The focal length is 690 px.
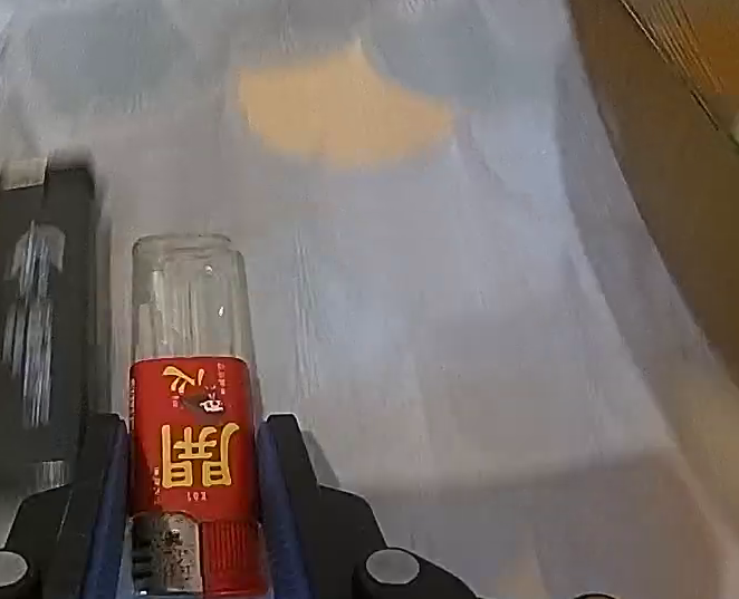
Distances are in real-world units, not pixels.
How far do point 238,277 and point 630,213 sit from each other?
0.330 ft

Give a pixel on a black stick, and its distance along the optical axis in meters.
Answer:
(38, 330), 0.121 meters

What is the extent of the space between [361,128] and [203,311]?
70 mm

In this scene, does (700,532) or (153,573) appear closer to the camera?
(153,573)

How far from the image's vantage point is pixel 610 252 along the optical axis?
16.2cm

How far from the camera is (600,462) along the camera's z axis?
5.30 inches

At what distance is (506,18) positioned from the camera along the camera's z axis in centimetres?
20.7

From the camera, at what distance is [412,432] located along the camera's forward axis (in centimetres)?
13.5

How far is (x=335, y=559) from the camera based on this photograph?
83mm

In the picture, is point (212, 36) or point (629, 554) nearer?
point (629, 554)

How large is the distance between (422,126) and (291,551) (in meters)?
0.12

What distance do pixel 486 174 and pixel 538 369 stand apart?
0.177 feet

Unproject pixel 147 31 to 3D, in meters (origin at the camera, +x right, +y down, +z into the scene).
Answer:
(-0.060, -0.076, 0.175)

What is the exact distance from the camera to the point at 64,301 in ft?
0.41

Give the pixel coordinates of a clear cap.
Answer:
(185, 297)

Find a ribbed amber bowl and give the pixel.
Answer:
[680, 7]

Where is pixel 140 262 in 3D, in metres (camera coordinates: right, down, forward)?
(-0.049, -0.008, 0.142)

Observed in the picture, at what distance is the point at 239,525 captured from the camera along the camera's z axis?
0.11m

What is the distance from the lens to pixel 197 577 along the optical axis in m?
0.10

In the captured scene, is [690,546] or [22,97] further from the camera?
[22,97]
